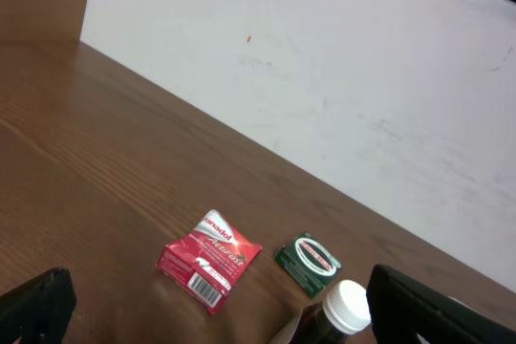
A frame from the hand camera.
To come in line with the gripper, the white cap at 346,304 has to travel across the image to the left.
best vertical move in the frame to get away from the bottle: up
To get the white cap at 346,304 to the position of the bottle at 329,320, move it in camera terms 0.4 inches left, 0.5 inches down and 0.2 inches forward.
